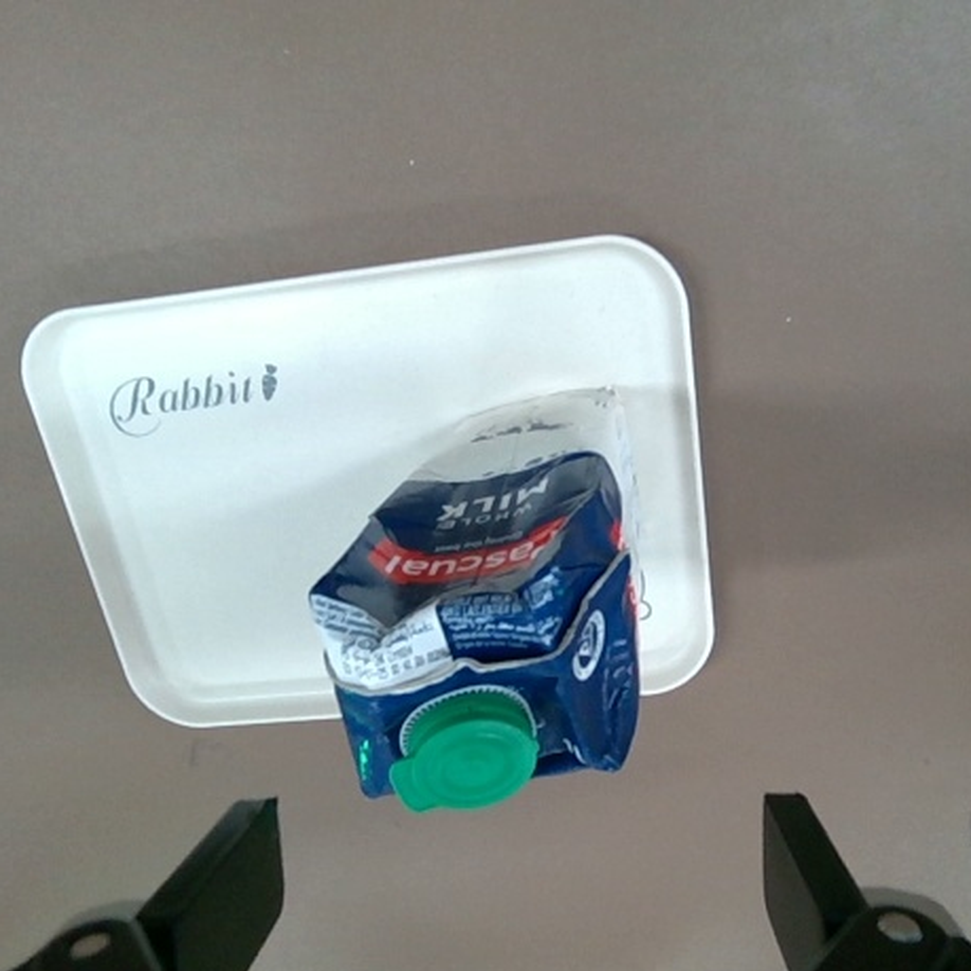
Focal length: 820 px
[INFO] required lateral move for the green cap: left
